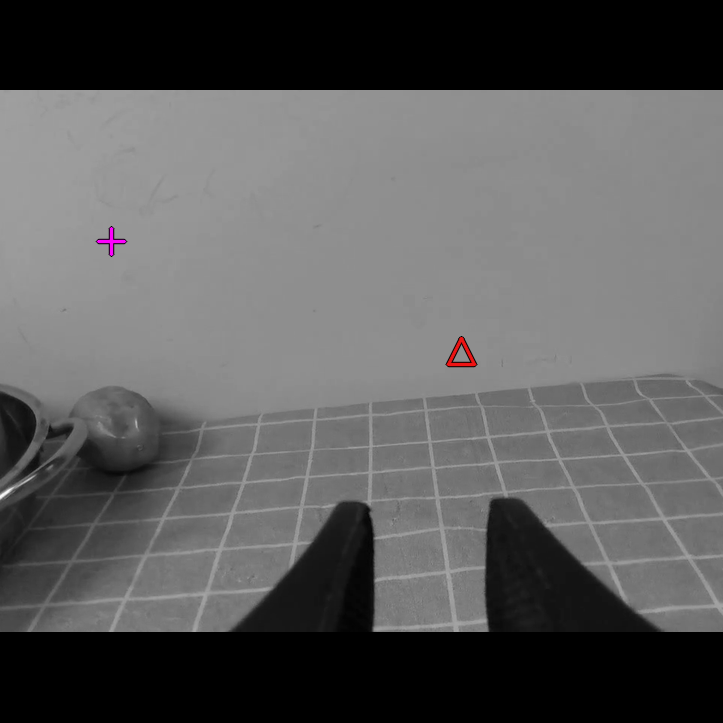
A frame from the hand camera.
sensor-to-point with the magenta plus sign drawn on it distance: 0.551m
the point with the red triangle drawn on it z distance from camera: 0.587m
